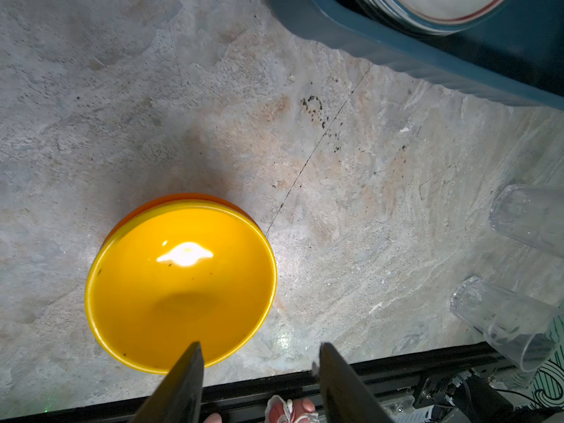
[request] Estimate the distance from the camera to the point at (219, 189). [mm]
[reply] 199
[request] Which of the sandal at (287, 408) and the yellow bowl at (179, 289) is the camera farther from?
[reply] sandal
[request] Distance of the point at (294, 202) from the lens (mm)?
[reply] 231
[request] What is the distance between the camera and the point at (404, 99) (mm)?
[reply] 247
